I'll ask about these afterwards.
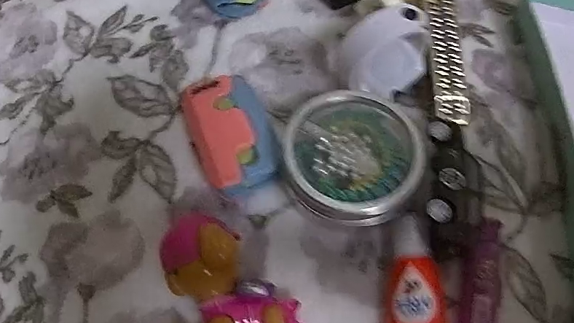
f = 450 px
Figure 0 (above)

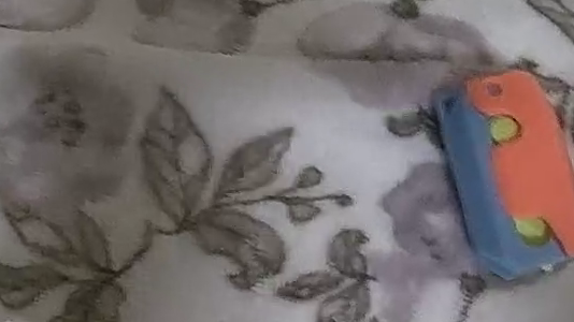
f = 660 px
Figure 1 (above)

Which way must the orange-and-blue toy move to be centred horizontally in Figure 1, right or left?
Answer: left
